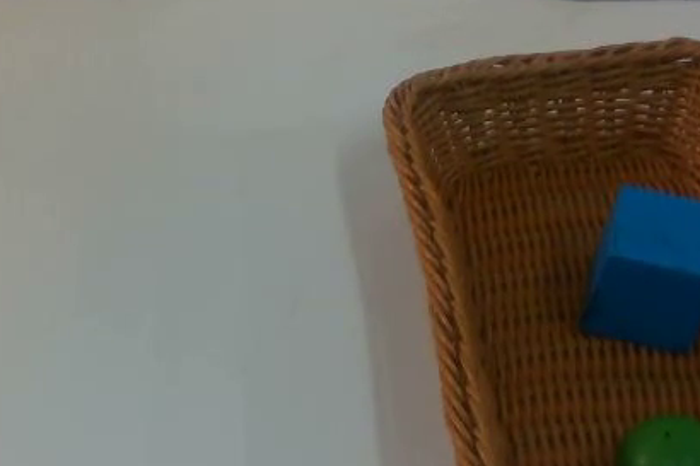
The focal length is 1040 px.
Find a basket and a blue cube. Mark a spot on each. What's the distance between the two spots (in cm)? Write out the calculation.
Basket: pixel (424, 248), depth ≈ 48.3 cm
Blue cube: pixel (658, 270), depth ≈ 45.9 cm
Difference across the image ≈ 9.7 cm
Depth difference = 48.3 − 45.9 = 2.4 cm
Straight-line distance = √(difference across the image² + depth difference²) = √(9.7² + 2.4²) = 10.0 cm
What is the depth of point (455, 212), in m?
0.564
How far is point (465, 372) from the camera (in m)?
0.431
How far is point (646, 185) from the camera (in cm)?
56.7
